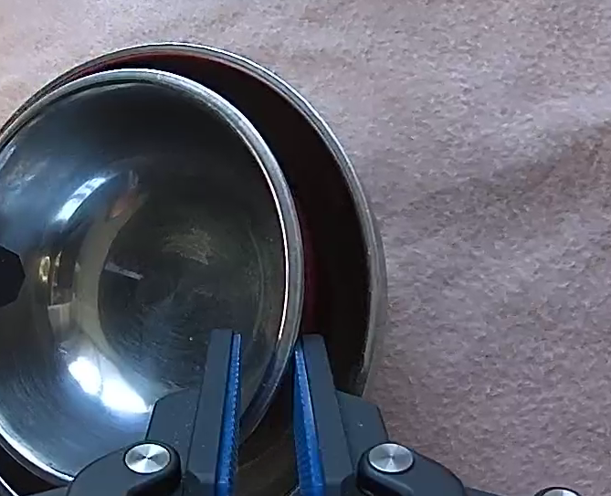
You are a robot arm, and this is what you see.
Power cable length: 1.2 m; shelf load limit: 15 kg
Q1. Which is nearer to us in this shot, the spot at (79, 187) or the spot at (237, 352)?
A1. spot at (237, 352)

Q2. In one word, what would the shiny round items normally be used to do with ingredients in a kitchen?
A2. Mixing

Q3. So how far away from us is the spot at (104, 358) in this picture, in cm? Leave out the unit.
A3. 17.5

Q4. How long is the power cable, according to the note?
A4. 1.2 m

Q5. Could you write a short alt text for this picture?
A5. A robot gripper reaches toward the rim of a shiny metal bowl sitting inside a larger one.

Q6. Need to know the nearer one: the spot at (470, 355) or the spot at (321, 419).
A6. spot at (321, 419)

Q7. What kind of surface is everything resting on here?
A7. Everything is resting on a soft, pinkish fabric that looks fuzzy.

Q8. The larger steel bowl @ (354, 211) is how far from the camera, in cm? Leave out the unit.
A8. 13.5

